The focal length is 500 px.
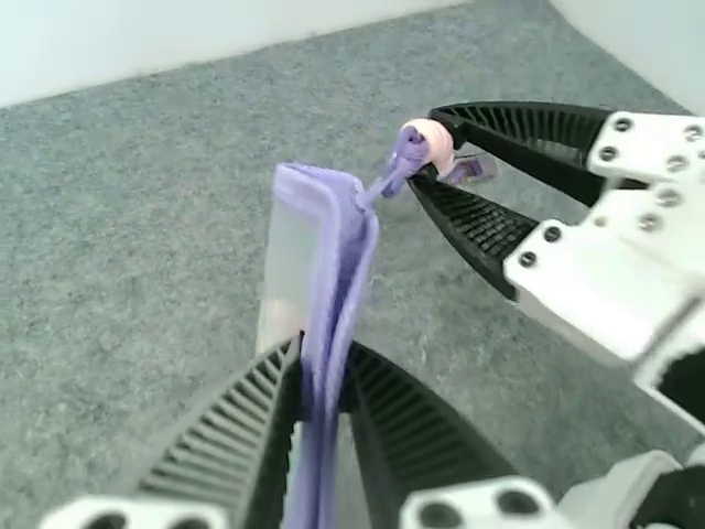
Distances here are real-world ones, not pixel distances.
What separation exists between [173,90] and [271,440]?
0.49 metres

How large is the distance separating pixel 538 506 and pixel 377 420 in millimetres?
34

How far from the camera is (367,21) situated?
578 mm

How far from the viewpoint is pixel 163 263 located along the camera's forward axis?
384mm

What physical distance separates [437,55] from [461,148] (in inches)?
18.13

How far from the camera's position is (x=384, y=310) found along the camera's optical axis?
0.39 meters

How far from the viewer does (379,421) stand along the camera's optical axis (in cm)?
9.8

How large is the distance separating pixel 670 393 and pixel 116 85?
50.8 centimetres

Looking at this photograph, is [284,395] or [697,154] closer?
[284,395]

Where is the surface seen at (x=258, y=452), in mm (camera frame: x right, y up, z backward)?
(-16, -33, -87)

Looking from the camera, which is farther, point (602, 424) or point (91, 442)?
point (602, 424)

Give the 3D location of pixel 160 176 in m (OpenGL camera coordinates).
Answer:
(-0.166, 0.077, -0.435)

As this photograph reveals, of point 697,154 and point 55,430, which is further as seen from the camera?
point 55,430

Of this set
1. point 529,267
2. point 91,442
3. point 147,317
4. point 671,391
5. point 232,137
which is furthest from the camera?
point 232,137

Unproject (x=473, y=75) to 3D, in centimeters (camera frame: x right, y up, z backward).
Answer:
(14.9, 23.1, -60.7)

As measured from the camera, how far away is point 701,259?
140 mm

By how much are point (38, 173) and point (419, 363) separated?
1.143ft

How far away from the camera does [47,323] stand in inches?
13.45

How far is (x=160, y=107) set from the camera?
486 millimetres

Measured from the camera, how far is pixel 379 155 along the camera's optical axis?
496mm

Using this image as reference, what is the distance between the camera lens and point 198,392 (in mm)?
330

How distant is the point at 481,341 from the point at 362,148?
8.94 inches

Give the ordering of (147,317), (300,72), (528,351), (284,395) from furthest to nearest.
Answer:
1. (300,72)
2. (528,351)
3. (147,317)
4. (284,395)
